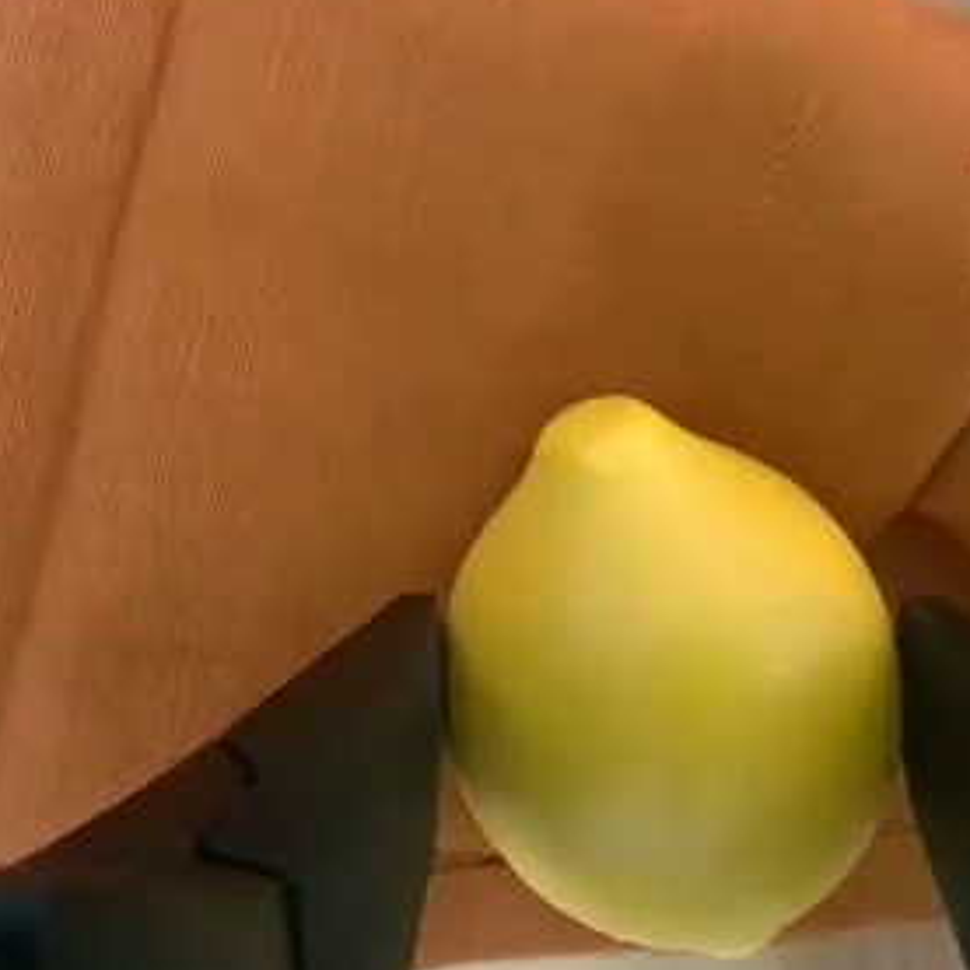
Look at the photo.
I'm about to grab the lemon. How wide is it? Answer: 0.043 m
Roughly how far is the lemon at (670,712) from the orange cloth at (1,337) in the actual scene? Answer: 0.072 m
